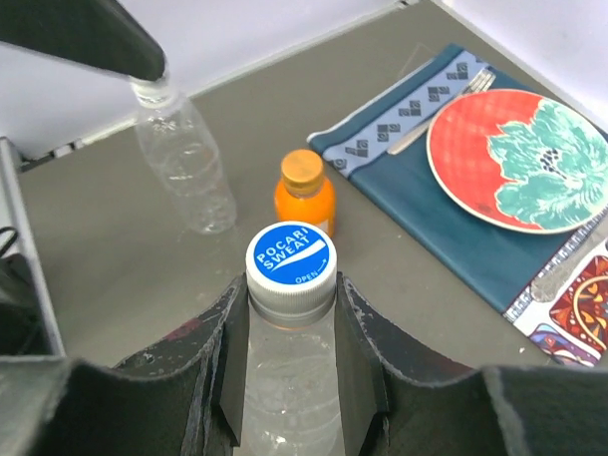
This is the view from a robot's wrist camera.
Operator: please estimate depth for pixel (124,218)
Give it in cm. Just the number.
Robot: 48.4
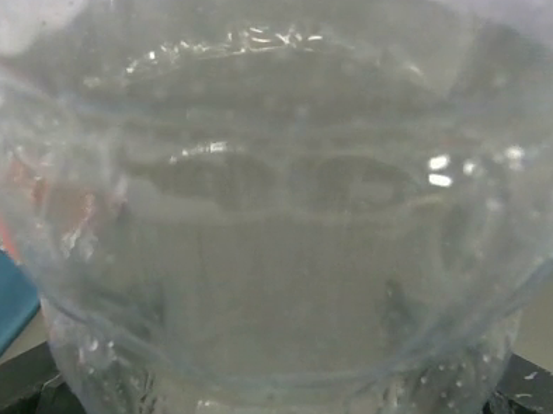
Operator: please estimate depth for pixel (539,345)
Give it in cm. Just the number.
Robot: 45.9
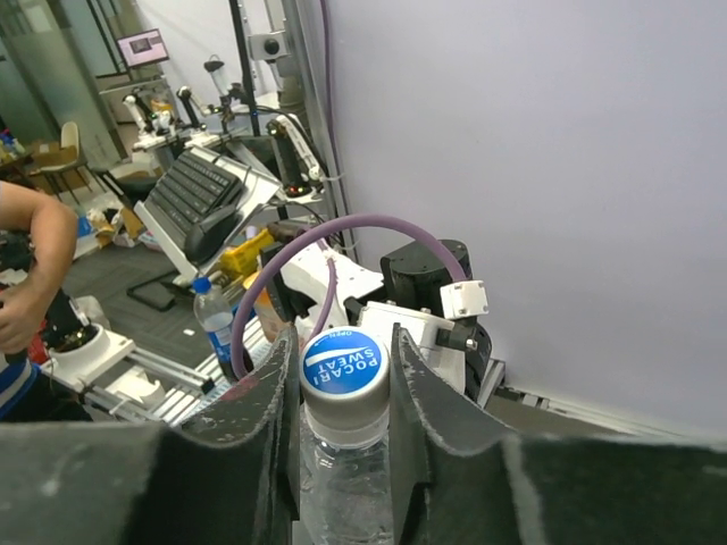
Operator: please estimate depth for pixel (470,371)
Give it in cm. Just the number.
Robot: 31.5
